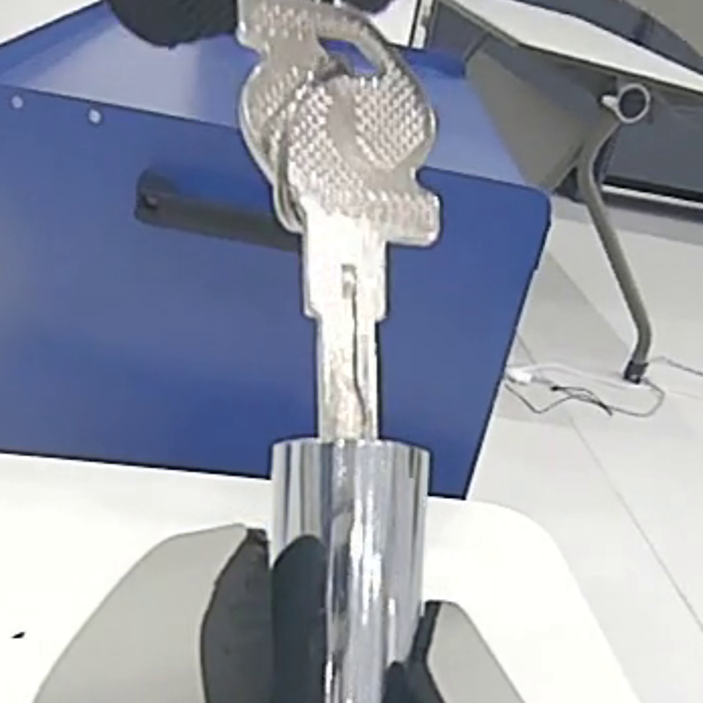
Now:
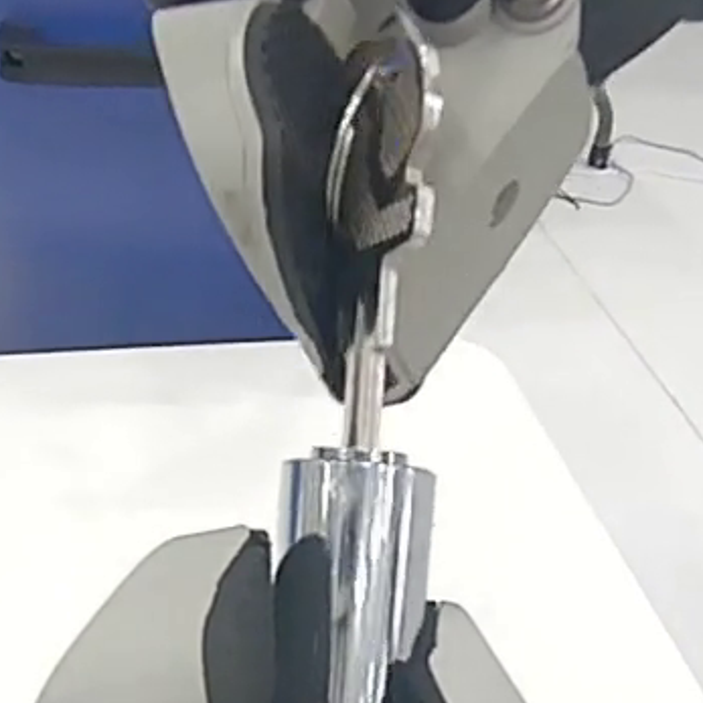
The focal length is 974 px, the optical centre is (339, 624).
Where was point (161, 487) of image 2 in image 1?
hidden
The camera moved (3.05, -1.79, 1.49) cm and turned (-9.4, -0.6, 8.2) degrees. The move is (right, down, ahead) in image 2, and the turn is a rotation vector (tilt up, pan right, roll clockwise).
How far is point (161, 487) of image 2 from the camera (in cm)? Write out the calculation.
Match in image 1: hidden, so can't triangulate
Depth: about 56.1 cm
